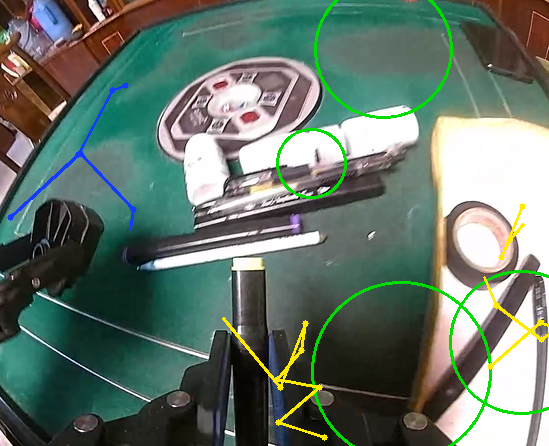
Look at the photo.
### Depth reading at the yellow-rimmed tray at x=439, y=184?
about 0.177 metres

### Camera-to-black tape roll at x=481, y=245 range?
about 0.178 metres

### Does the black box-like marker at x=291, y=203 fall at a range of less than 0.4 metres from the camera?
yes

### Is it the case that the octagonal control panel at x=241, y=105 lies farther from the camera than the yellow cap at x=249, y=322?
yes

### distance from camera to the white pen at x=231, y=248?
about 0.218 metres

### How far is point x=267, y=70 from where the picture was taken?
about 0.345 metres

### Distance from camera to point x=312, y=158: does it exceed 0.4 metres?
no

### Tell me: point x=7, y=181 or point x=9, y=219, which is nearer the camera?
point x=9, y=219

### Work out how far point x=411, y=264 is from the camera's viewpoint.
about 0.189 metres

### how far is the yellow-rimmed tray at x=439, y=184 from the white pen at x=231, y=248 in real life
about 0.152 metres

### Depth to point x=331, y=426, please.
about 0.062 metres

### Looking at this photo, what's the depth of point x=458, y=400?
about 0.133 metres

